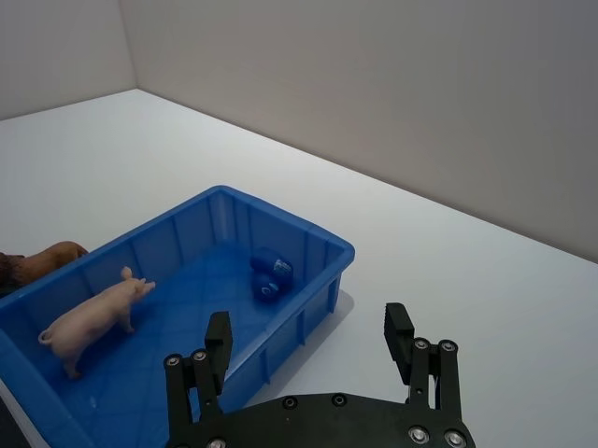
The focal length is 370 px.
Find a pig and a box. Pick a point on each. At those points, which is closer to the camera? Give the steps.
Pig: pixel (93, 317), depth ~ 29.4 cm
Box: pixel (322, 247), depth ~ 34.6 cm
Depths: 29.4 < 34.6
Answer: pig
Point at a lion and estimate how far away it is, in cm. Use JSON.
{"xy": [41, 261], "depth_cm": 34.7}
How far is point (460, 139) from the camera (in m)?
0.474
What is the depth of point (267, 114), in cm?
67.0
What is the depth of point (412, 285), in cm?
39.0
